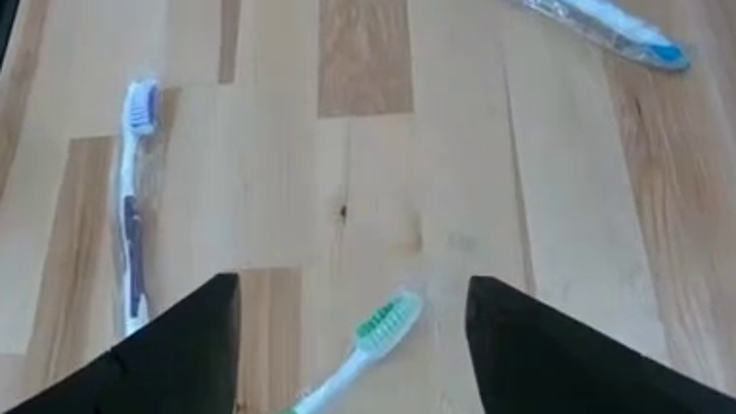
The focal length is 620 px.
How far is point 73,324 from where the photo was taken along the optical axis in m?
0.267

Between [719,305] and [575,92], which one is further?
[575,92]

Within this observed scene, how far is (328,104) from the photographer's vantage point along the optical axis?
0.301 metres

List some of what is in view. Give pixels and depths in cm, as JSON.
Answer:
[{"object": "green toothbrush", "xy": [315, 399], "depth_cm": 24.2}]

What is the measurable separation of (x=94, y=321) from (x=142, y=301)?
0.027 meters

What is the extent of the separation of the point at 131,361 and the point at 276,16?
0.284 m

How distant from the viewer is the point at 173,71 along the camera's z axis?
1.046 ft

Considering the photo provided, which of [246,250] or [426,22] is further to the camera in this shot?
[426,22]

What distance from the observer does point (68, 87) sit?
322 mm

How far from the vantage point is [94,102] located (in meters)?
0.316

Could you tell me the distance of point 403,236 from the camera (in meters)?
0.271

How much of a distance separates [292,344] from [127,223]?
0.095 metres

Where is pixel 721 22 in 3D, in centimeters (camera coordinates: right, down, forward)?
(15.9, -8.4, 29.9)

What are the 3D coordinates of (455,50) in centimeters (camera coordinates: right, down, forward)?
(4.1, -7.6, 30.6)

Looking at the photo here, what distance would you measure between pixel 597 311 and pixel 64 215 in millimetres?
243

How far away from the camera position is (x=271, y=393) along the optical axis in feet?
0.815

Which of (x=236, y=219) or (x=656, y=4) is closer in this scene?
(x=236, y=219)

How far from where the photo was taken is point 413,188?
11.00 inches
